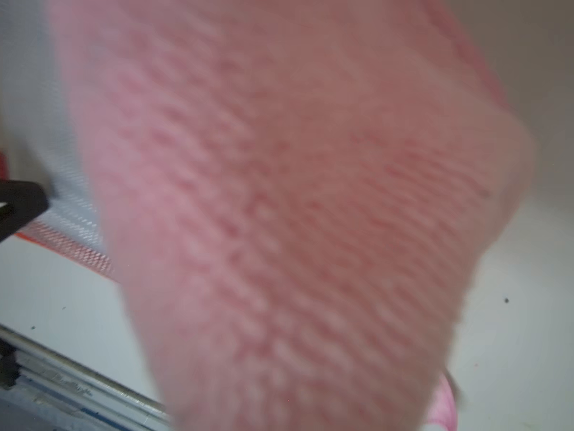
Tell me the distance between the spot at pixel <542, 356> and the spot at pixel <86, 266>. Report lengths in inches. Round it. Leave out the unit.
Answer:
11
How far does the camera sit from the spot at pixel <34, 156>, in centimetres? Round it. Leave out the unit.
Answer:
15
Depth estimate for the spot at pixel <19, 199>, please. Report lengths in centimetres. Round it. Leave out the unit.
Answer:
15
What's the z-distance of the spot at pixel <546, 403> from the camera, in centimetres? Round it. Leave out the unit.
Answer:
14
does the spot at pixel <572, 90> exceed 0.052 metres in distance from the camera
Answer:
yes
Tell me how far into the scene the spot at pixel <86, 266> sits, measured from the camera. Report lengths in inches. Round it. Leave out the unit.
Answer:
7
